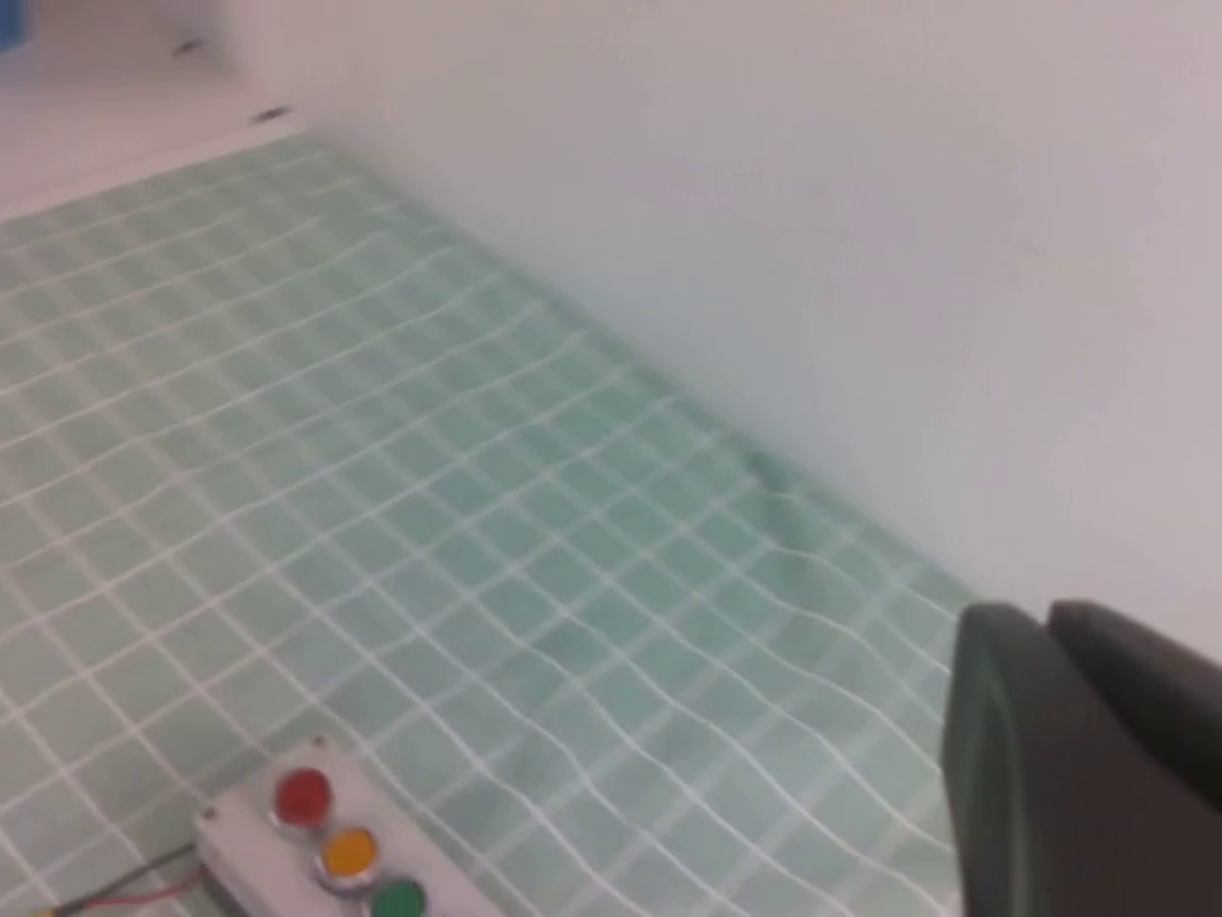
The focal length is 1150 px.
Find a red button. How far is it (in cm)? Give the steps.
Pixel: (302, 791)
Edge pixels: (302, 768), (302, 828)
Apparent span = 828 - 768 = 60 px
Physical span ≈ 2.6 cm
Distance = focal length * physical span / apparent span = 1150 * 2.6 / 60 = 49.8 cm
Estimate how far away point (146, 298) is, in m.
0.894
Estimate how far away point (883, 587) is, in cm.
78.3
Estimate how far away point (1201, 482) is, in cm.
63.9
